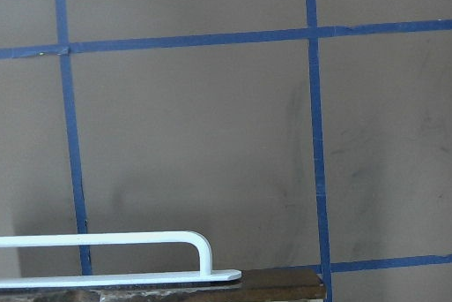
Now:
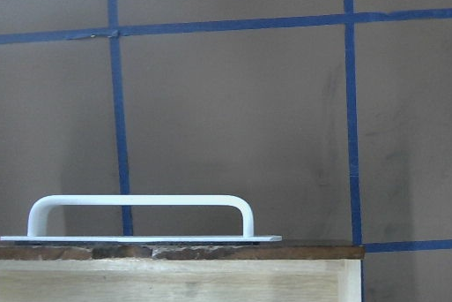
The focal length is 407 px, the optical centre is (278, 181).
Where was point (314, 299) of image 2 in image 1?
out of view
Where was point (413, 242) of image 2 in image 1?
[381, 260]
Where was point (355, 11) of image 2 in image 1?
[319, 25]
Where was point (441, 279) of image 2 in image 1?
[411, 296]
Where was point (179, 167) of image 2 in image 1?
[138, 190]
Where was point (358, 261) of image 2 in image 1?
[319, 300]
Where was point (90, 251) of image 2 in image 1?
[31, 301]
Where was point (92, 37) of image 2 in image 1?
[41, 55]
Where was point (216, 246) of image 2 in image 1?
[168, 291]
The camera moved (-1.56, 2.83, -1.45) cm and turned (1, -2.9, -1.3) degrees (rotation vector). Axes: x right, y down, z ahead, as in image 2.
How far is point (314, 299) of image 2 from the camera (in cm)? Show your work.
In image 1: out of view, so can't triangulate
Estimated depth ≈ 33.2 cm
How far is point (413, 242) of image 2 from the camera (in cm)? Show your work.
In image 1: (381, 260)
Lens distortion: small
With the camera's turn undone = (381, 260) rotated by (-1, 2.9, 1.3) degrees = (402, 271)
Shift in y = 271 − 242 = 29 px
Pixels from centre = 271 − 181 = 90 px
Depth = (focal length × move down − pixels from centre × move ahead) ÷ shift = (407 × 2.83 − 90 × (-1.45)) ÷ 29 = (1151.81 − (-130.5)) ÷ 29 = 1282.31 ÷ 29 = 44.2 cm
